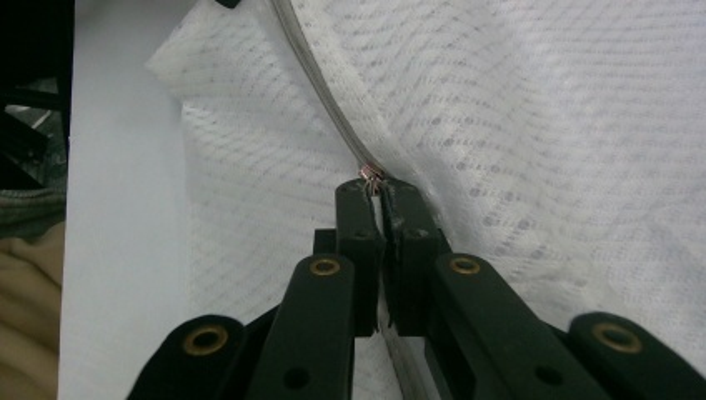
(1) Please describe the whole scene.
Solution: A black two-fingered gripper reaches in from the bottom of the view, its fingertips at a small coppery piece on a grey strip. The strip runs along white mesh fabric, which lies on a white surface. At the left edge, beyond the surface, there are dark items and some tan cloth.
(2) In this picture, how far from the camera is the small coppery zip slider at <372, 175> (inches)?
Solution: 4.1 in
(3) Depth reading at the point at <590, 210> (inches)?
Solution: 4.6 in
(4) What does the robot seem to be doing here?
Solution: Working a zip on a mesh bag
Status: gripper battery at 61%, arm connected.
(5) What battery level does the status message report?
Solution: The gripper battery is at 61%.
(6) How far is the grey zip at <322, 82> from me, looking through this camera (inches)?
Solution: 4.4 in
